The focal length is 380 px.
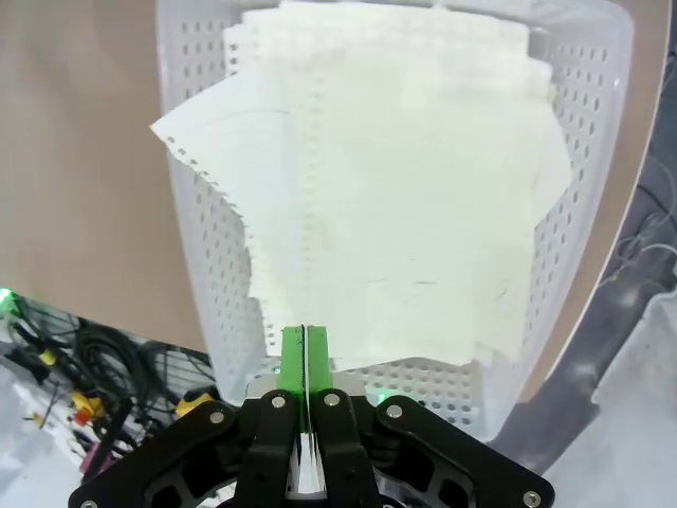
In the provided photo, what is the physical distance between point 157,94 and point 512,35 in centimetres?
23.6

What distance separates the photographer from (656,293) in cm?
112.5

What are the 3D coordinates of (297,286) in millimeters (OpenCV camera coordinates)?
(-29, 16, 275)

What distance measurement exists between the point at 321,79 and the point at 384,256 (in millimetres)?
118

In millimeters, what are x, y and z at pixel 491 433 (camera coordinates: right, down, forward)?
(113, 125, 250)

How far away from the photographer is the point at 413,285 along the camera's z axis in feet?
0.85

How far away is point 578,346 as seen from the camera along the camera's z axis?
1348 mm

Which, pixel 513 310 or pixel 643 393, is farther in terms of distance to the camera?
pixel 643 393

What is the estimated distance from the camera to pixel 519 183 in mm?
198

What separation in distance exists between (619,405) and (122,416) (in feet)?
5.44

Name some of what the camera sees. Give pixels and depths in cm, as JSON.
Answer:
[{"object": "paper", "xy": [402, 191], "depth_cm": 22.4}, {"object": "basket", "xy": [202, 266], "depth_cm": 21.9}]

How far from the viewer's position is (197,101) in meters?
0.18

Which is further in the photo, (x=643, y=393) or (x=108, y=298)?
(x=643, y=393)

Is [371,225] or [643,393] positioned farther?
[643,393]

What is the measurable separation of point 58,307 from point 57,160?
0.22 meters

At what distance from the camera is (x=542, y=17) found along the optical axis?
15.3 cm

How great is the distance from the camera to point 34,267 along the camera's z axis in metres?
0.37

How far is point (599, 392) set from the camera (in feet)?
4.42
